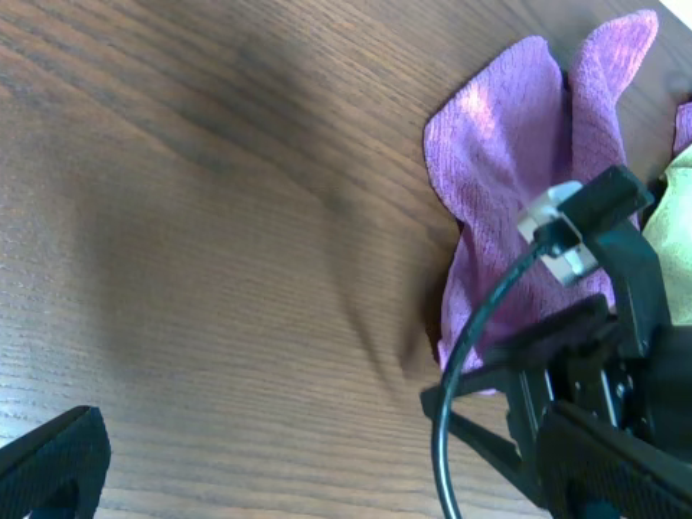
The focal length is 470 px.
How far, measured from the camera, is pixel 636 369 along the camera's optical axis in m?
0.197

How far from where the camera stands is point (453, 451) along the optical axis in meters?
0.312

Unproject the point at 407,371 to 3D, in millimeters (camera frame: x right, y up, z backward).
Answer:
(38, -70, -297)

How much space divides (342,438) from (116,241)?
6.43 inches

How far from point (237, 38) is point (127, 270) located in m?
0.141

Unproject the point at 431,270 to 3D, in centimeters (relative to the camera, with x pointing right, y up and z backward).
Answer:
(5.6, -0.7, -31.6)

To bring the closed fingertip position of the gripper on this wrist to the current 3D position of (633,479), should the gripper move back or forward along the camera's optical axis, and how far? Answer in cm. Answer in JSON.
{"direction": "back", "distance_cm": 2.5}

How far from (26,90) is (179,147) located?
70mm

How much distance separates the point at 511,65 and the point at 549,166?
0.085 metres

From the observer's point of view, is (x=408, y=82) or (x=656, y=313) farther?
(x=408, y=82)

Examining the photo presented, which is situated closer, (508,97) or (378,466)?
(378,466)

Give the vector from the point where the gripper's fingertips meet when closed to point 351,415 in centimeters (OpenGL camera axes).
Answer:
(1.0, -5.7, -17.8)

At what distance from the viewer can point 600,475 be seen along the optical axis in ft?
0.254

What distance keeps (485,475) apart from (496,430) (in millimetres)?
31

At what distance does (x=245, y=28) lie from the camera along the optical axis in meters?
0.259

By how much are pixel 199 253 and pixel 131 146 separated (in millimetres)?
61

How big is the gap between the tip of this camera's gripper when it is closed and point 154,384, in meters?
0.150

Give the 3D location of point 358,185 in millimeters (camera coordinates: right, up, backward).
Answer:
(7, 46, -291)

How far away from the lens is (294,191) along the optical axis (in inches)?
10.49

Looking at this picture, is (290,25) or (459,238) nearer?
(290,25)

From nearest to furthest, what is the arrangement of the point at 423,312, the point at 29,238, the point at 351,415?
the point at 29,238
the point at 351,415
the point at 423,312

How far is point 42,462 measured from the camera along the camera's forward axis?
7.1cm

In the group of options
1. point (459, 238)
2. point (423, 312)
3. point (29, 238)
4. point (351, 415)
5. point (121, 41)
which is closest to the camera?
point (29, 238)

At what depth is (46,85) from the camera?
0.665 ft

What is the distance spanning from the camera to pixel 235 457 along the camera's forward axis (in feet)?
0.768

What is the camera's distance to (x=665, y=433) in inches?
7.39

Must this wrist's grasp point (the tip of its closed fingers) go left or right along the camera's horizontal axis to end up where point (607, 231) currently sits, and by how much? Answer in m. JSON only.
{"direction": "right", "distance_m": 0.117}
